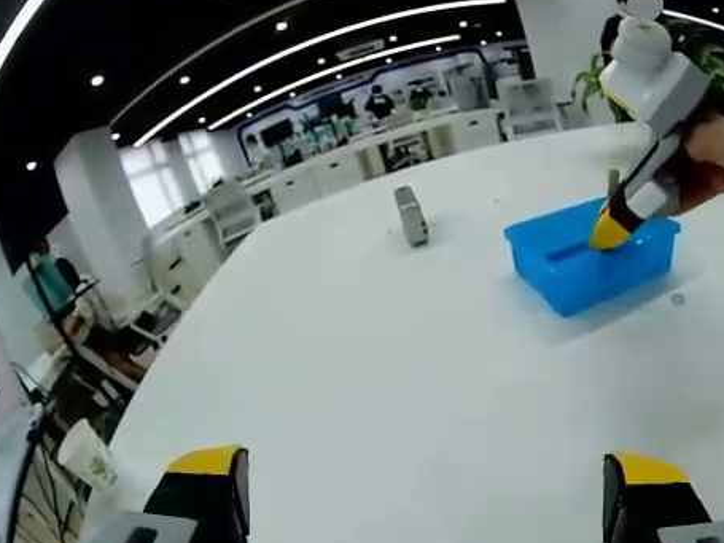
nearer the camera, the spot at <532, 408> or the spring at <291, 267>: Not visible
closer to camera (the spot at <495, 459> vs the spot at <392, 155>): spot at <495, 459>
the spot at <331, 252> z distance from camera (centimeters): 62.3
